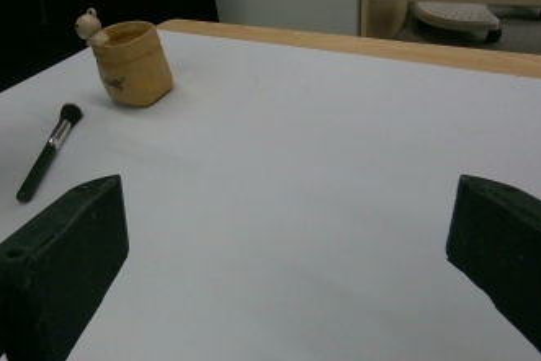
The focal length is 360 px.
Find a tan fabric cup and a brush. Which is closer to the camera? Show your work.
Tan fabric cup: pixel (128, 53), depth ≈ 37.2 cm
Brush: pixel (71, 113), depth ≈ 41.0 cm
Depths: 37.2 < 41.0
Closer: tan fabric cup
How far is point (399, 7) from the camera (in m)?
1.729
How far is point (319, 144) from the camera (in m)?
0.317
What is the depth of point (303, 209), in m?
0.263
